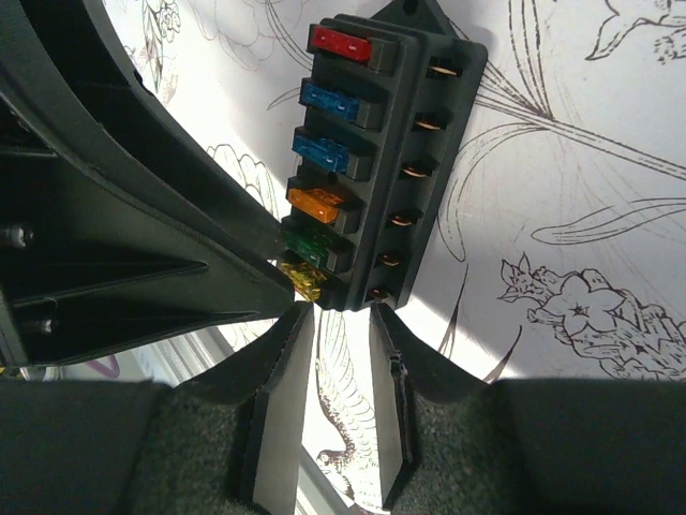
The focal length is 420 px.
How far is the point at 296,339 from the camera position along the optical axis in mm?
104

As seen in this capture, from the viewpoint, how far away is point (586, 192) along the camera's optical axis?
0.112 m

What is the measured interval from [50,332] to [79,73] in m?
0.078

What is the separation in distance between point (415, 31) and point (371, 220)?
5.3 centimetres

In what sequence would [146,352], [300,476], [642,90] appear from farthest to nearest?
[146,352] > [300,476] > [642,90]

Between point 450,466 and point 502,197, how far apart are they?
0.314 feet

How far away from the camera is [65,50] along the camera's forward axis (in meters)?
0.122

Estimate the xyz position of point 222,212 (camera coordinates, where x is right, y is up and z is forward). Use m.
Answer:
(-0.048, 0.018, 0.162)

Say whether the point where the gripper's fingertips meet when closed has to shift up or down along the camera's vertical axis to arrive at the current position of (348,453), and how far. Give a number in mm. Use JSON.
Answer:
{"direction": "down", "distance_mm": 81}

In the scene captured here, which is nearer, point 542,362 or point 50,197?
point 50,197

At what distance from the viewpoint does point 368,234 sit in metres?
0.133

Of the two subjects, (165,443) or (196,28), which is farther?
(196,28)

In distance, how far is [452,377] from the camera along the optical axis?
82mm

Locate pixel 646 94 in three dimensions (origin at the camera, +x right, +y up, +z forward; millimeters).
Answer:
(71, 39, 98)

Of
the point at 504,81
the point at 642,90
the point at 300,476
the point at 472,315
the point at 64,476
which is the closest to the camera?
the point at 64,476

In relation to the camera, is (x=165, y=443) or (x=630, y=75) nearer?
(x=165, y=443)

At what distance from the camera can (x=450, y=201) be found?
0.140 metres

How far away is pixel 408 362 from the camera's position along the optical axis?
0.295ft

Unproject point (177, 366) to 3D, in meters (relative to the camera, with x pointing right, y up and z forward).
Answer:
(-0.139, -0.088, 0.346)

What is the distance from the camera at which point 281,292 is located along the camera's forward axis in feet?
0.467

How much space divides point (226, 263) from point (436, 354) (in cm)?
7.1

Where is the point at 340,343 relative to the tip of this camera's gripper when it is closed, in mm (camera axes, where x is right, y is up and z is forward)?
(3, -21, 49)

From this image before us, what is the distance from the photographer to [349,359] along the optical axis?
19.6cm

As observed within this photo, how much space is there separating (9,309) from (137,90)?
0.251ft

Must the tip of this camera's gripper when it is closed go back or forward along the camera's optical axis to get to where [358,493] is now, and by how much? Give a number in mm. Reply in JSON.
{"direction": "forward", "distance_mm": 68}

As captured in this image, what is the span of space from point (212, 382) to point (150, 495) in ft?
0.135

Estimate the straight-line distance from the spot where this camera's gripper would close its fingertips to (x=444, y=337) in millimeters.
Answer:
44
